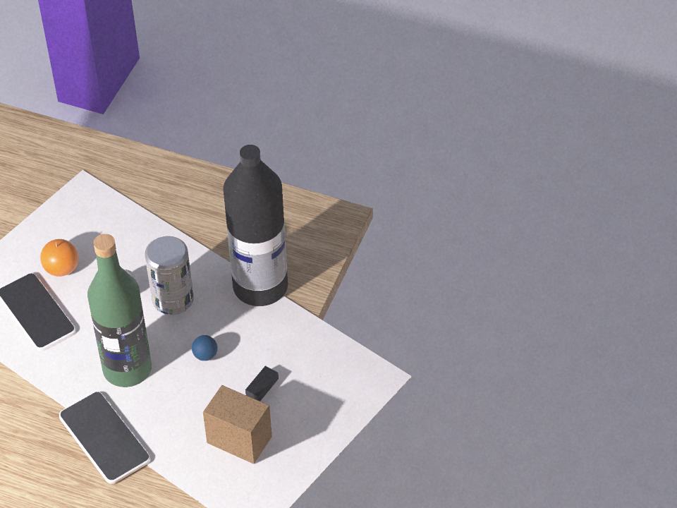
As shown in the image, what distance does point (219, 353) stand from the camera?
2753 millimetres

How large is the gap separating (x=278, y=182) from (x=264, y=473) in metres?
0.429

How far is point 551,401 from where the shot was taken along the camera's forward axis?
360.1 cm

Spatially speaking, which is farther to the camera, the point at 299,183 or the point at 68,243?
the point at 299,183

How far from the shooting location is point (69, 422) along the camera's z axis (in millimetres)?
2668

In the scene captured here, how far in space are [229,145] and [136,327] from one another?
1480 mm

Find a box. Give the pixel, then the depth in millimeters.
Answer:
(238,424), 2571 millimeters

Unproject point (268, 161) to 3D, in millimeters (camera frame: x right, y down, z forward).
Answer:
(-158, -208, 4025)

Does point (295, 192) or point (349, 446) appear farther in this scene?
point (349, 446)

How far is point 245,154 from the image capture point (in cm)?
259.4

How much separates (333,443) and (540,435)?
3.262ft

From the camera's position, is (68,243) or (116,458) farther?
(68,243)

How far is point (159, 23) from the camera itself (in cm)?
431.6

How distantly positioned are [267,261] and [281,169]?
1.296 metres

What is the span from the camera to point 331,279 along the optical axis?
284.6cm

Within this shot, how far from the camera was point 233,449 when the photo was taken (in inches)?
103.19

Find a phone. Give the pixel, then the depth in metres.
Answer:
[37,312], 2.800 metres

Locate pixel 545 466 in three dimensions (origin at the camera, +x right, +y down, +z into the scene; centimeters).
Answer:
(40.7, 41.6, 350.4)

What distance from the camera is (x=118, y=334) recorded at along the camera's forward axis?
2613mm
